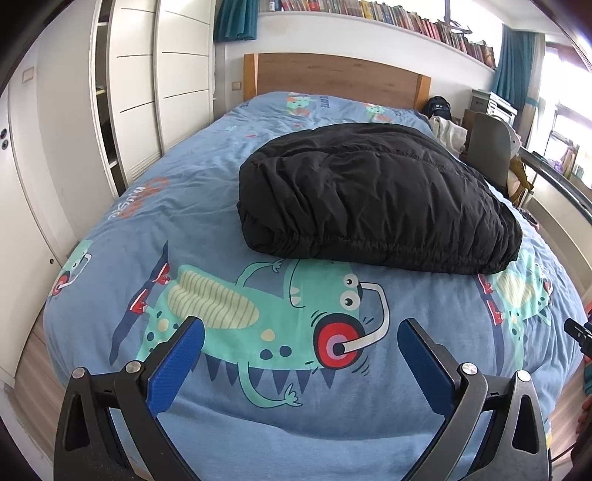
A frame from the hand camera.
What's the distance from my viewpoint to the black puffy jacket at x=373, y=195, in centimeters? 27.1 centimeters
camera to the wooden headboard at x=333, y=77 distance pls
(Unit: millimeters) 1412 millimeters
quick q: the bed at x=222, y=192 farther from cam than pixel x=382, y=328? yep
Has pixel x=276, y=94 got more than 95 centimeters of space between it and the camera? yep
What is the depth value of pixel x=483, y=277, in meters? 0.312 meters
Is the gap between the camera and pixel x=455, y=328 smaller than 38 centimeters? yep
